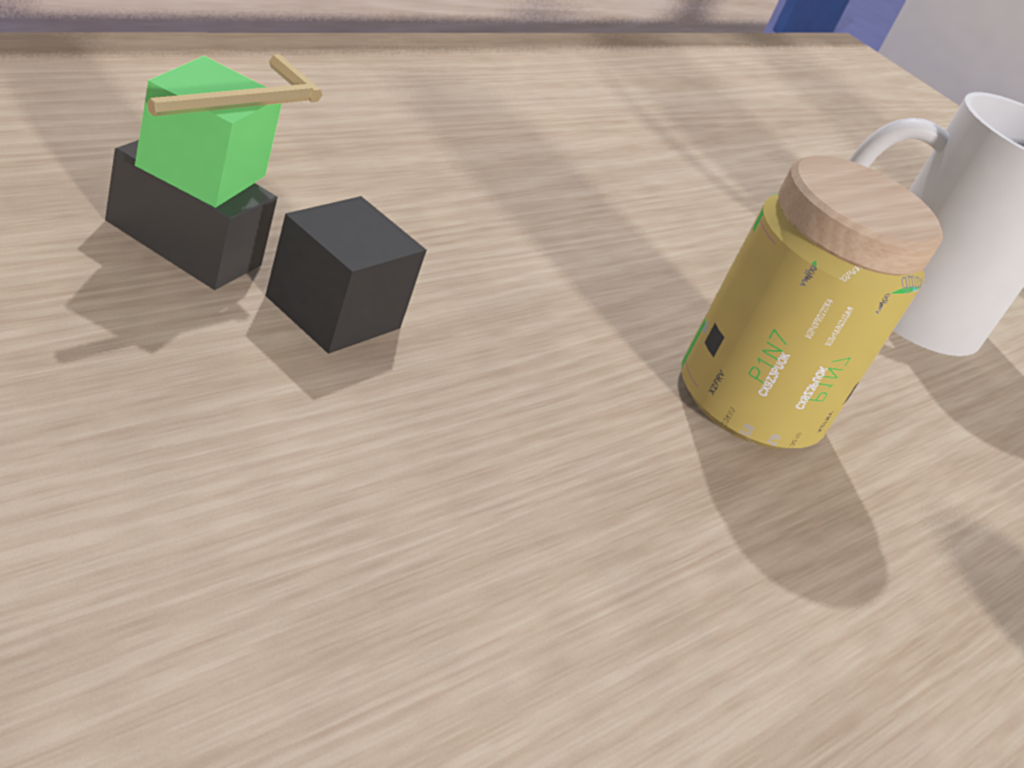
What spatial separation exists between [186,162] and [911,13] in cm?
82.7

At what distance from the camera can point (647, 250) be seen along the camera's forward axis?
1.899ft

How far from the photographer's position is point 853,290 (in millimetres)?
427

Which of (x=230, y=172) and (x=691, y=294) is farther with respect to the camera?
(x=691, y=294)

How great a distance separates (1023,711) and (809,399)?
13.4cm

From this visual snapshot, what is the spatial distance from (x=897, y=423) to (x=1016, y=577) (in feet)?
0.295

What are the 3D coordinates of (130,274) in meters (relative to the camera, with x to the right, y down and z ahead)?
(-0.141, -0.040, 0.433)

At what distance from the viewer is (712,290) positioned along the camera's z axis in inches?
22.40

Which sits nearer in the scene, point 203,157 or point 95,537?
point 95,537

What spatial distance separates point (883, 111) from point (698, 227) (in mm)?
329

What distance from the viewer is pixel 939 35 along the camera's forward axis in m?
1.034

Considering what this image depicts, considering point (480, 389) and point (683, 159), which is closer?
point (480, 389)

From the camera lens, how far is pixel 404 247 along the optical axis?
43.6cm

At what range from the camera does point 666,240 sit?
0.594m

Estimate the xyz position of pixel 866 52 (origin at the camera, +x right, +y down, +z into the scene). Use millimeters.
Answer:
(294, -275, 974)

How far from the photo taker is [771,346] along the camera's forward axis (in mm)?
448

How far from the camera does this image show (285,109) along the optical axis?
0.570 m
